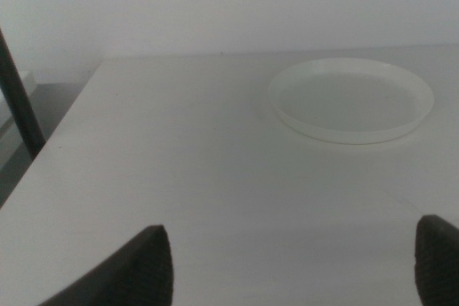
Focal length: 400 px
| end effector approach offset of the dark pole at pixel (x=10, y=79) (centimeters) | 27.1 |
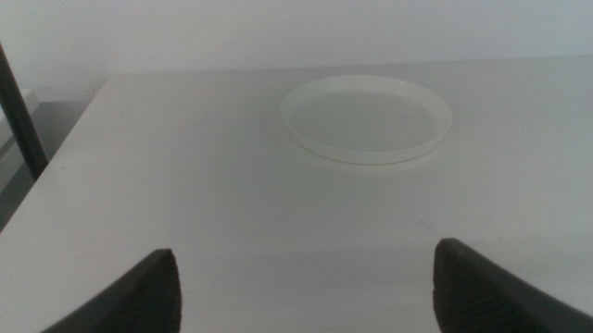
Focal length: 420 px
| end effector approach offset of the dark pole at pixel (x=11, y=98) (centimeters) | 27.1 |
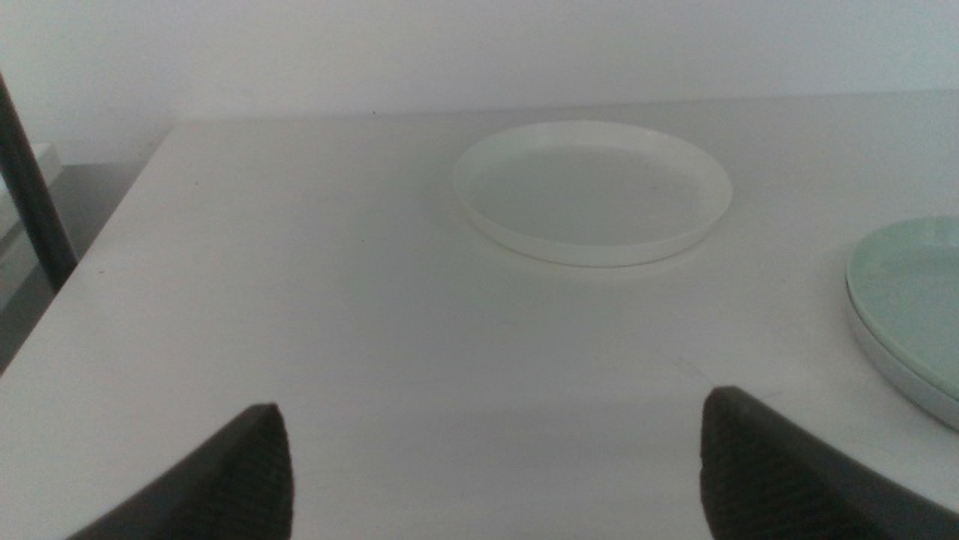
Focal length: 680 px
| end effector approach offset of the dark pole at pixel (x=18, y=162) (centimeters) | 27.0 |
